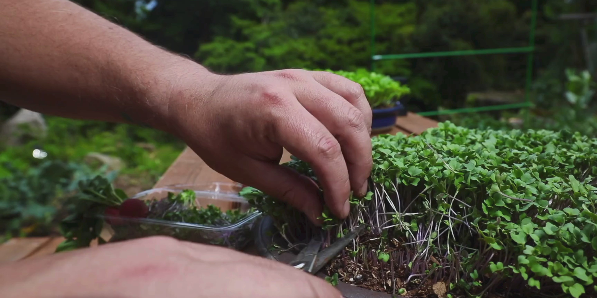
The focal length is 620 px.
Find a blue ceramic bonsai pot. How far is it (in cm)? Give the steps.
Pixel: (387, 117)
Endpoints: (371, 127), (404, 106)
Span in pixels = sqrt((404 - 371)**2 + (127 - 106)**2) = 39 px
Actual span ~ 5.1 cm
Depth = focal length * actual span / span in pixels = 620 * 5.1 / 39 = 81.1 cm
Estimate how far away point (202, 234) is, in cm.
48.7
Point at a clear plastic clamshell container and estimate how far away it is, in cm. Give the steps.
Pixel: (187, 229)
Endpoints: (104, 223), (260, 213)
Span in pixels = sqrt((260 - 104)**2 + (223 - 213)**2) = 156 px
Actual span ~ 12.9 cm
Depth = focal length * actual span / span in pixels = 620 * 12.9 / 156 = 51.3 cm
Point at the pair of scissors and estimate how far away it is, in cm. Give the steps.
Pixel: (323, 256)
Endpoints: (294, 267), (363, 227)
Span in pixels = sqrt((363 - 294)**2 + (267 - 227)**2) = 80 px
Actual span ~ 5.4 cm
Depth = focal length * actual span / span in pixels = 620 * 5.4 / 80 = 41.9 cm
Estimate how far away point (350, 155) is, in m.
0.426
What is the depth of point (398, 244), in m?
0.427
